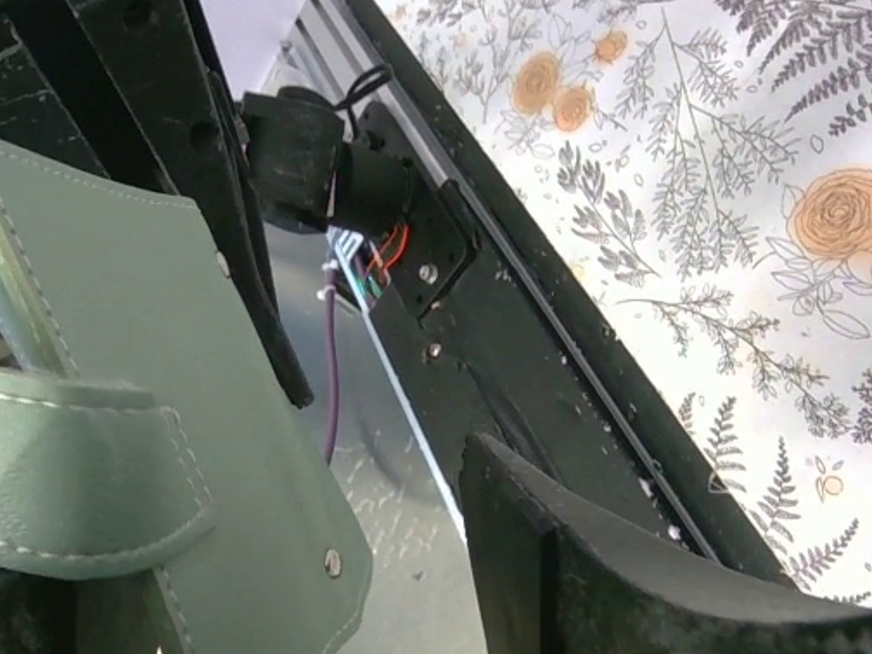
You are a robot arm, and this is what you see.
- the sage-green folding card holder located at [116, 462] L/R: left
